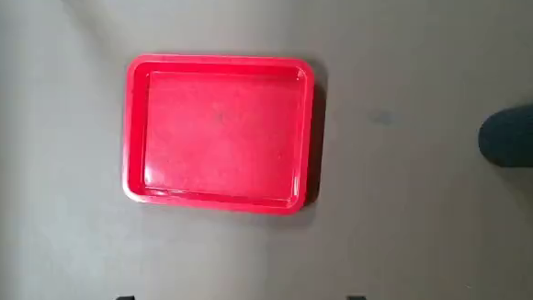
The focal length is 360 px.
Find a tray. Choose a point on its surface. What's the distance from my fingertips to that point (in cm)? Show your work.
Where the fingertips would meet: at (244, 299), depth: about 15.6 cm
Tray: at (220, 132), depth: about 64.6 cm
Forward = object depth - fingertip depth = 64.6 - 15.6 = 49.0 cm
Right of the fingertips: about -7.1 cm
Down from the fingertips: about -13.2 cm
Distance = sqrt(forward^2 + right^2 + down^2) = sqrt(49.0^2 + (-7.1)^2 + (-13.2)^2) = 51.2 cm
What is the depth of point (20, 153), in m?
0.70
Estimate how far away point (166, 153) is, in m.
0.66
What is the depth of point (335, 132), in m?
0.62
